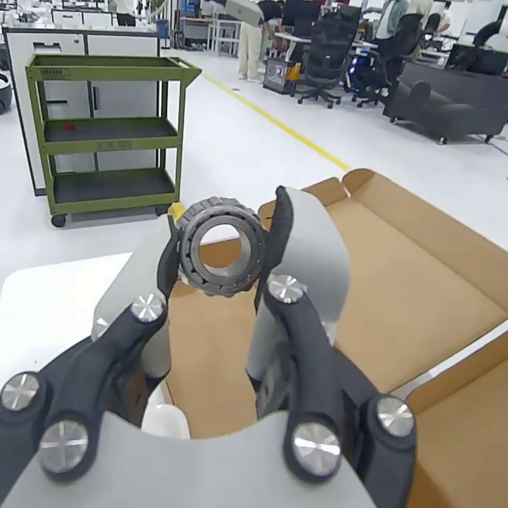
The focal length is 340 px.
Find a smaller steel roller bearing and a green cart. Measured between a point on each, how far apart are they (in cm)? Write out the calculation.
Smaller steel roller bearing: at (218, 211), depth ≈ 12.4 cm
Green cart: at (71, 192), depth ≈ 164.3 cm
Difference across the image ≈ 69.5 cm
Depth difference = 164.3 - 12.4 = 151.9 cm
Total distance = √(difference across the image² + depth difference²) = √(69.5² + 151.9²) = 167.0 cm
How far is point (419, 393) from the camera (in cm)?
30.8
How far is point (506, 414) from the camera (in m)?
0.285
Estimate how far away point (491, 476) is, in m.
0.265
